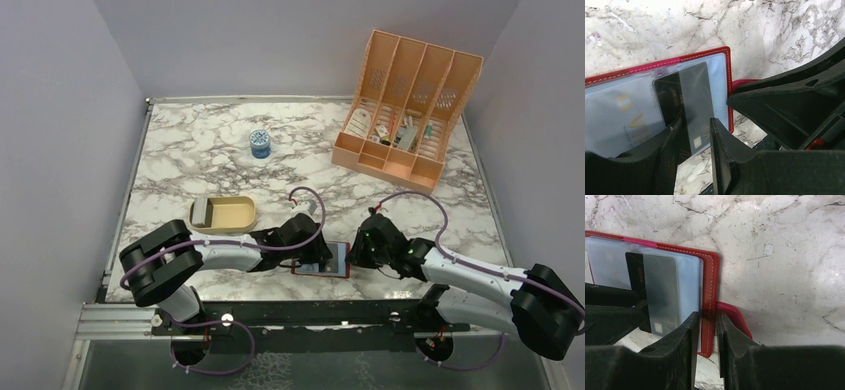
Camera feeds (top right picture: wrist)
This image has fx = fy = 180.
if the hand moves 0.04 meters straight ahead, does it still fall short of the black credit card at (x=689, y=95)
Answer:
no
